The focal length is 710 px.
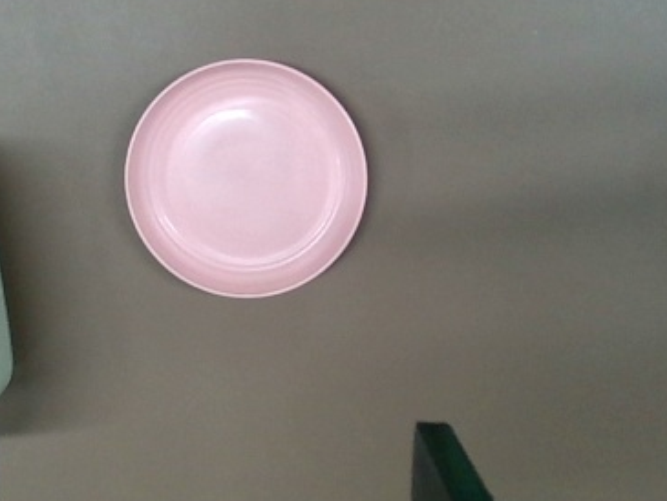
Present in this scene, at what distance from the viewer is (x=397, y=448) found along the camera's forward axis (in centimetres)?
67.0

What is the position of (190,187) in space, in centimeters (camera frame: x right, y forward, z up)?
(-12.2, 59.2, 5.4)

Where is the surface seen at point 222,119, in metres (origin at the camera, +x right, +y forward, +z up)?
(-0.093, 0.579, 0.109)

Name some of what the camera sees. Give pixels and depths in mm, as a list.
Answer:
- pale pink plate (245,180): 594 mm

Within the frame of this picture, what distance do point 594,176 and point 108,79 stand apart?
414mm

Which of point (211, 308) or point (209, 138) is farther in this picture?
point (211, 308)

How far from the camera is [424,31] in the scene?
1.883 ft

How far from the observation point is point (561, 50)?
1.924 ft

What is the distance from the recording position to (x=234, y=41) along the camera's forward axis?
564 millimetres

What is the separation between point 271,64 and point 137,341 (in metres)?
0.270

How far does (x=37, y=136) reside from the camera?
0.571m

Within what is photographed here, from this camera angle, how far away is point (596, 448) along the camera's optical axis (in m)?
0.683

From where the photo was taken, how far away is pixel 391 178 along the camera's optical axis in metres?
0.604

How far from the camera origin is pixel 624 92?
1.966ft

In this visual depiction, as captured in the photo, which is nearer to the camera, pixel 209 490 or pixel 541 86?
pixel 541 86

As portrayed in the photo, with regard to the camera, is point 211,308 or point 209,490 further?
point 209,490

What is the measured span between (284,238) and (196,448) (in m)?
0.215

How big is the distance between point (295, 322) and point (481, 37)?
0.287m
